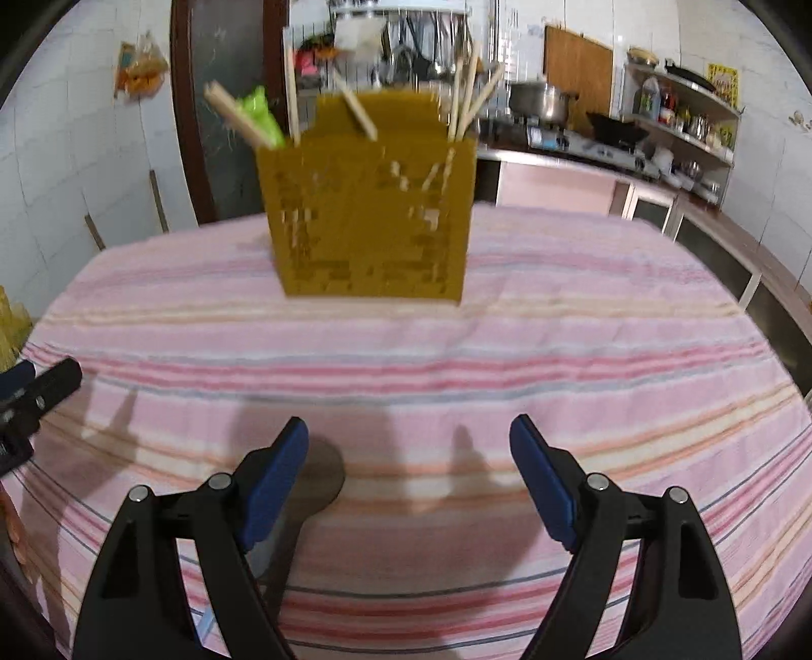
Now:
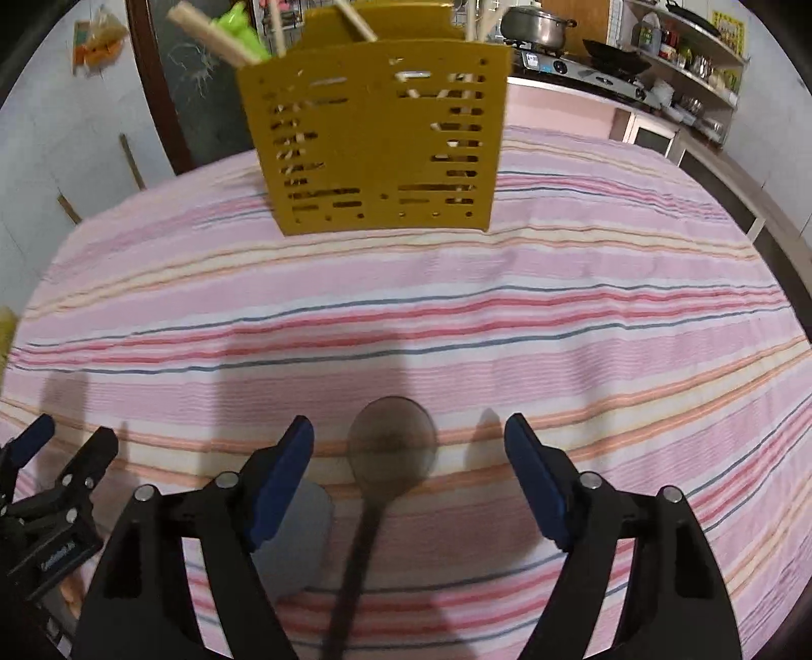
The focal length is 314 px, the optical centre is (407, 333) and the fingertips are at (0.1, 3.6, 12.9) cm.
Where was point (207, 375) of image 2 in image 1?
[207, 402]
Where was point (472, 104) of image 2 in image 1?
[444, 195]
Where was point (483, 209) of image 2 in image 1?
[454, 287]
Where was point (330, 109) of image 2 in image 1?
[329, 193]
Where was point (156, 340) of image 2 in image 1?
[167, 366]
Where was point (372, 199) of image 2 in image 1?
[359, 272]
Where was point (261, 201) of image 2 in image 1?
[269, 263]
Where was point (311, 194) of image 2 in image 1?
[310, 264]
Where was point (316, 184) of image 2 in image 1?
[315, 256]
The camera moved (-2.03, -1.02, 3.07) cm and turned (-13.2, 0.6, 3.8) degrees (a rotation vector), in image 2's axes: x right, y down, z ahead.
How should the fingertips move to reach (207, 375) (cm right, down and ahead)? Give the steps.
In image 1: (207, 402)
Lens distortion: too large to triangulate
Estimated depth ≈ 14.6 cm
Right of the camera ≈ -11.0 cm
Down from the camera ≈ 2.4 cm
Offset = (right, down, depth) − fingertips = (-11.0, 2.4, 14.6) − (0.1, 3.6, 12.9) = (-11.1, -1.2, 1.7) cm
Between the fingers? no
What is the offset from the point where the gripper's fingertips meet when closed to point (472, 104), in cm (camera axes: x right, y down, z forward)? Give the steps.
In image 1: (444, 195)
Lens distortion: too large to triangulate
Estimated depth ≈ 13.6 cm
Right of the camera ≈ 3.6 cm
Down from the camera ≈ -12.5 cm
Offset = (right, down, depth) − fingertips = (3.6, -12.5, 13.6) − (0.1, 3.6, 12.9) = (3.5, -16.1, 0.7) cm
Between the fingers? no
